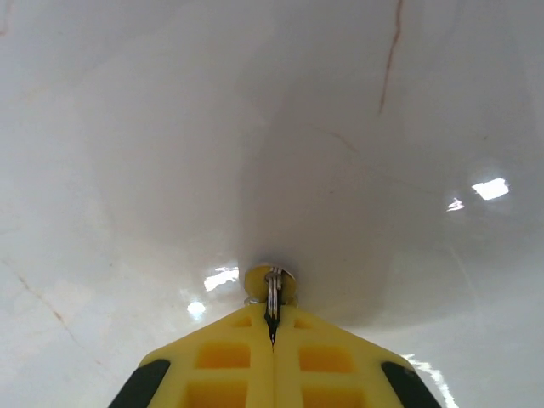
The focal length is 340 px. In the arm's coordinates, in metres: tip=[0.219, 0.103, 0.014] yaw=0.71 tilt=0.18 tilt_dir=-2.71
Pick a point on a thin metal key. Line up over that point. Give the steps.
Thin metal key: pixel (272, 287)
Going straight down, the gripper lands at: (277, 315)
Gap right in the image ≈ 0.000 m
Gap up in the image ≈ 0.013 m
Image right, in the arm's axes = (cos(yaw), sin(yaw)) = (cos(0.71), sin(0.71)) = (0.758, 0.652)
Image up, in the arm's axes = (-sin(yaw), cos(yaw)) = (-0.652, 0.758)
Move = gap right · image right + gap up · image up = 0.000 · (0.758, 0.652) + 0.013 · (-0.652, 0.758) = (-0.008, 0.010) m
New position = tip + move = (0.219, 0.103) + (-0.008, 0.010) = (0.211, 0.113) m
Distance to move = √((-0.008)² + 0.010²) = 0.013 m
Lined up already (within 0.02 m)? 0.013 < 0.02, so yes
